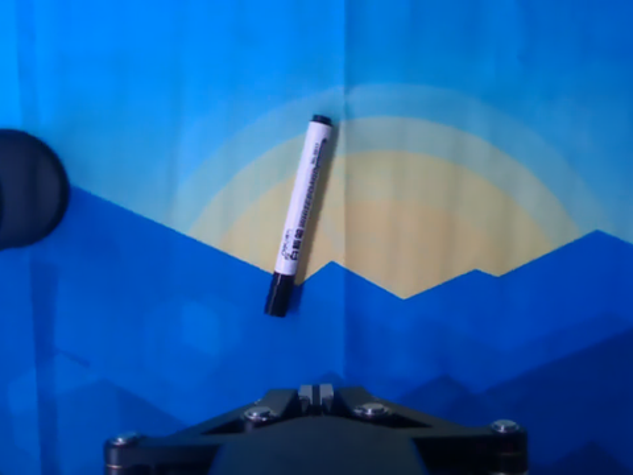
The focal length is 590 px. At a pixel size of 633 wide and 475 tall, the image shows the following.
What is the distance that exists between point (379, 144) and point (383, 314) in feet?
0.400

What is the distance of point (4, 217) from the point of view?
0.349 metres

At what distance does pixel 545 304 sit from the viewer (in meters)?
0.428

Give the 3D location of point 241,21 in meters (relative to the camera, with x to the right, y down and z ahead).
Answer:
(-0.051, -0.147, 0.408)

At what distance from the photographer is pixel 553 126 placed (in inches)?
16.28

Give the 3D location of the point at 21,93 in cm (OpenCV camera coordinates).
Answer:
(-20.3, -10.0, 41.5)

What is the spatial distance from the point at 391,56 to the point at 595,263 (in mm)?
207

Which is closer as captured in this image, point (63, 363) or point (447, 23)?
point (447, 23)

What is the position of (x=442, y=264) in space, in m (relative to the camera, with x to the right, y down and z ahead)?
(0.090, 0.019, 0.426)

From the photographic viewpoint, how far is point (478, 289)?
42.8cm

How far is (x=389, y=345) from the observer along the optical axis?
0.433 metres

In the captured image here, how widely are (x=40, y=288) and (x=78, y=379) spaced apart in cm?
7.1

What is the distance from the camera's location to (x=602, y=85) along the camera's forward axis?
41.0 cm

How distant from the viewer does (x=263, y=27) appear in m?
0.408

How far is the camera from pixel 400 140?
16.37 inches

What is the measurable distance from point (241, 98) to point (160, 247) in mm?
120

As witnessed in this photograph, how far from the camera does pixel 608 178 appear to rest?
0.417 meters

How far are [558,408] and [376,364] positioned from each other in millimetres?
138

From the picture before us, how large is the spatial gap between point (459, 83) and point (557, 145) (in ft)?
0.267
